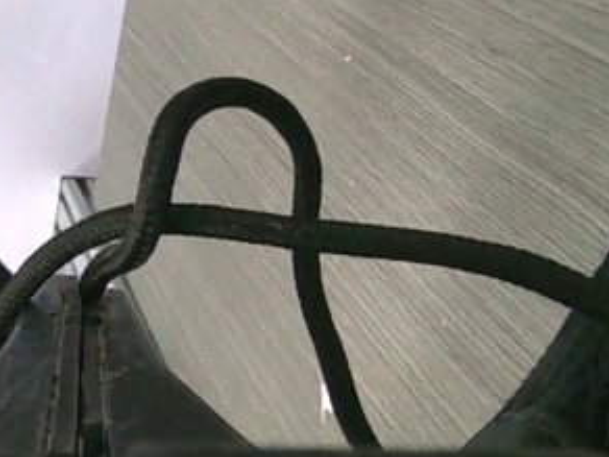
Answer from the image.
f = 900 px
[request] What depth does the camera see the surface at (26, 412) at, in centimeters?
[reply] 8.5
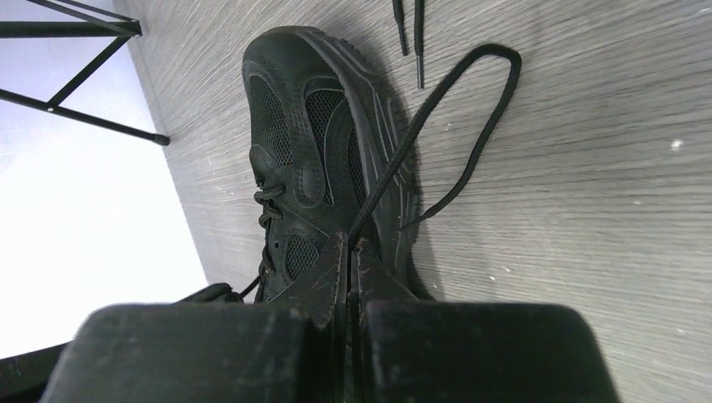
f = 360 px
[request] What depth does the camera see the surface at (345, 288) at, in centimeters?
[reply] 9.0
